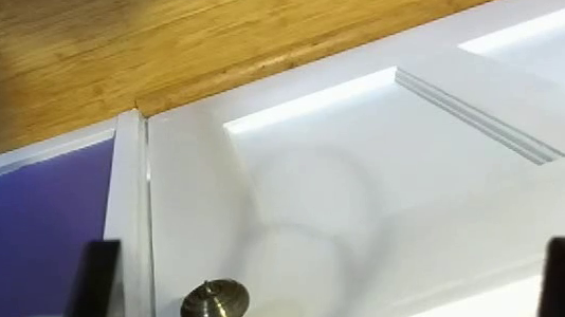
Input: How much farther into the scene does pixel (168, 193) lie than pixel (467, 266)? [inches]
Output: 14.2 inches.
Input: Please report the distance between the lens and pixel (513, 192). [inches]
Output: 29.5 inches.
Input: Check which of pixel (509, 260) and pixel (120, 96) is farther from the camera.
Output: Pixel (120, 96).
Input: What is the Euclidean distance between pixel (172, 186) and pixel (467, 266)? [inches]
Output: 19.1 inches.
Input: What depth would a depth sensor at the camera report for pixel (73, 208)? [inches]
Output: 41.5 inches.
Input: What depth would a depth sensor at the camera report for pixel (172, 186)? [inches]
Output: 40.6 inches.
